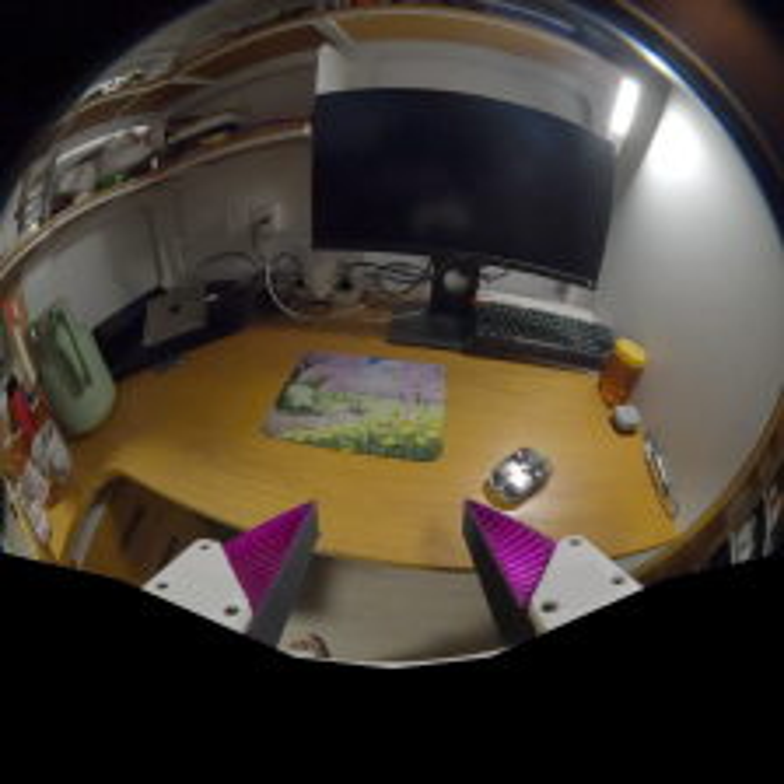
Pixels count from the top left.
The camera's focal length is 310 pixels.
In this picture, the large dark monitor is positioned, with respect to the orange cup, to the left.
To get to the spot where the keyboard at (526, 337) is, the silver-grey mouse at (519, 470) should go, by the camera's axes, 10.5 centimeters right, 20.7 centimeters up and 20.6 centimeters forward.
The way the keyboard at (526, 337) must go, vertically in the frame, to land at the large dark monitor is up.
Looking at the image, the orange cup is positioned relative to the large dark monitor in this vertical direction: down.
